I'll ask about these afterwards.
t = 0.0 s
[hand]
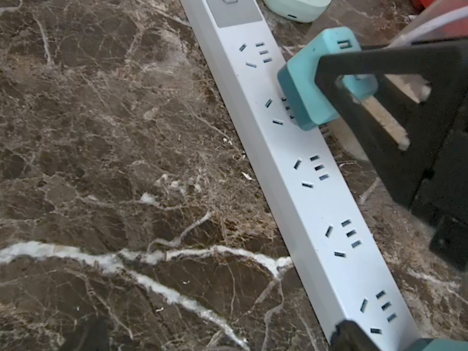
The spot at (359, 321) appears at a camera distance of 20.6 cm.
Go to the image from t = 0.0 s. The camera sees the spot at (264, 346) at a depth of 21.3 cm.
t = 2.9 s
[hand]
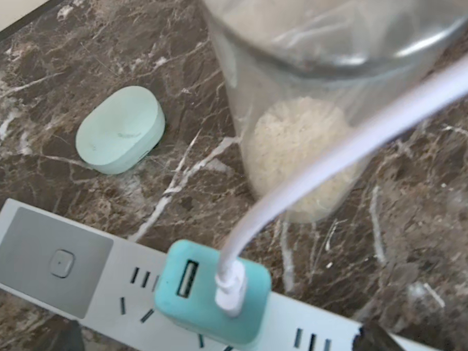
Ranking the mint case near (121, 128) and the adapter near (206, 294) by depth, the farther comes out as the mint case.
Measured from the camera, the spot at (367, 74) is 6.7 cm away.
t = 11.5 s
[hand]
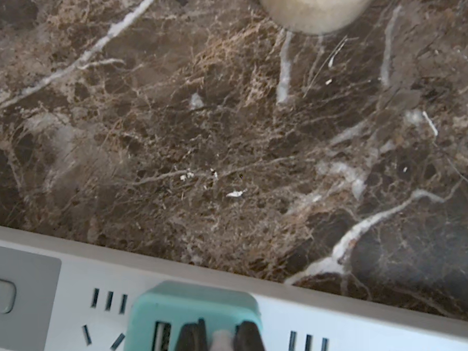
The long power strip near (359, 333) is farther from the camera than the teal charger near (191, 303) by 3.5 cm.
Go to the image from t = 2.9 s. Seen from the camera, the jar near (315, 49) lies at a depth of 6.8 cm.
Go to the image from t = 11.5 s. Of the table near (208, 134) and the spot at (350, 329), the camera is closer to the spot at (350, 329).
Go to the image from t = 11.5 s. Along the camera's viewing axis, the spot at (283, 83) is 18.1 cm out.
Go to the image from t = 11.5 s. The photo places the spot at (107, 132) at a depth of 18.3 cm.
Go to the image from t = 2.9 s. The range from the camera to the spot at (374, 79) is 6.8 cm.
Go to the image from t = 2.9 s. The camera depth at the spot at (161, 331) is 17.3 cm.
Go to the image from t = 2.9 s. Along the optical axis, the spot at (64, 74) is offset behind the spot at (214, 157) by 3.6 cm.
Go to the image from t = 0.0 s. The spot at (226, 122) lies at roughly 25.0 cm from the camera.
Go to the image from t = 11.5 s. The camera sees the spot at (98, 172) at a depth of 18.3 cm.
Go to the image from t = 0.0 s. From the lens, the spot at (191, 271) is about 21.0 cm away.
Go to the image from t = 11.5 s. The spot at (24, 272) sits 15.2 cm from the camera.
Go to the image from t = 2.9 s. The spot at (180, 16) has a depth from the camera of 27.2 cm.
